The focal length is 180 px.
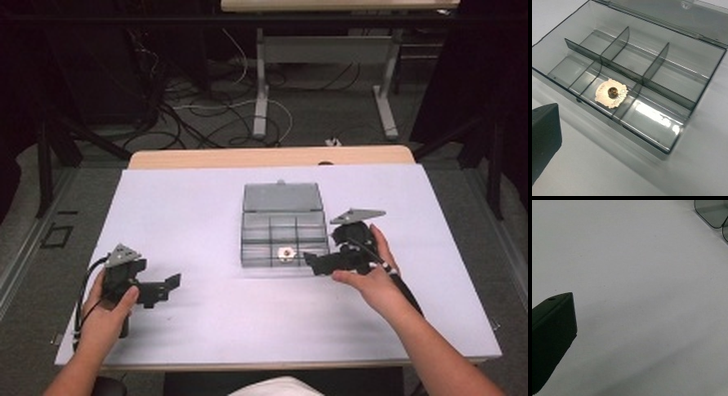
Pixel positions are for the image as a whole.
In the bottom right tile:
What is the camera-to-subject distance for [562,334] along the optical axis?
0.080m

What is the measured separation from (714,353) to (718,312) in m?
0.040

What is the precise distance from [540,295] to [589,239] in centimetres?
7.7

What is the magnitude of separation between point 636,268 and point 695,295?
2.44 inches

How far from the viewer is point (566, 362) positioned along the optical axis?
0.123 metres

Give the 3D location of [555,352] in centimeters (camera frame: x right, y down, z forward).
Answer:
(-3.0, 2.2, 7.5)

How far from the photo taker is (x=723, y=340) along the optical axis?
0.463 feet

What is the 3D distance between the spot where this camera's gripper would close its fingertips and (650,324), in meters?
0.035

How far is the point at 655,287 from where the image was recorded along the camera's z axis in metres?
0.164

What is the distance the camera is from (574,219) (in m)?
0.205

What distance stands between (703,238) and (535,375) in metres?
0.220

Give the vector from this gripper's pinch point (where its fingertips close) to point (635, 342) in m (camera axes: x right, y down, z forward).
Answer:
(-0.016, 0.026, 0.022)

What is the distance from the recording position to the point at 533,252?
0.172 meters

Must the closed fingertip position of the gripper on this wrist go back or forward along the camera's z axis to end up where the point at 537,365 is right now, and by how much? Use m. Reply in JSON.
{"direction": "back", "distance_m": 0.048}

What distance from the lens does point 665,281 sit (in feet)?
0.554

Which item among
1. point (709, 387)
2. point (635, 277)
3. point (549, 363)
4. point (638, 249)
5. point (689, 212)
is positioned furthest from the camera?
point (689, 212)

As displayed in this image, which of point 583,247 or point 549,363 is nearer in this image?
point 549,363

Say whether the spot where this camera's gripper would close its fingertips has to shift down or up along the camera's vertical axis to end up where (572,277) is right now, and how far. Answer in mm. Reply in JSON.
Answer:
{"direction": "up", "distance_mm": 26}

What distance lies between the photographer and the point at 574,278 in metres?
0.161

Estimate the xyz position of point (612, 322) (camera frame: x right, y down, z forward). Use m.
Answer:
(-0.013, 0.019, 0.142)

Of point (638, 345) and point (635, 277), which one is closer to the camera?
point (638, 345)

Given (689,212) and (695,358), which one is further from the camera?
(689,212)

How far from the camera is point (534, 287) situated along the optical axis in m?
0.153

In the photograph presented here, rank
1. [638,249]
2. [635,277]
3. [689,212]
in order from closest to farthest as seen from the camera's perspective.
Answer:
[635,277], [638,249], [689,212]

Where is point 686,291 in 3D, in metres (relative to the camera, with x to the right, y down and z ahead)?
(0.054, -0.007, 0.166)

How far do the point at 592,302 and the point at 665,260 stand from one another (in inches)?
3.50

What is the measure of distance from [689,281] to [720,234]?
100 mm
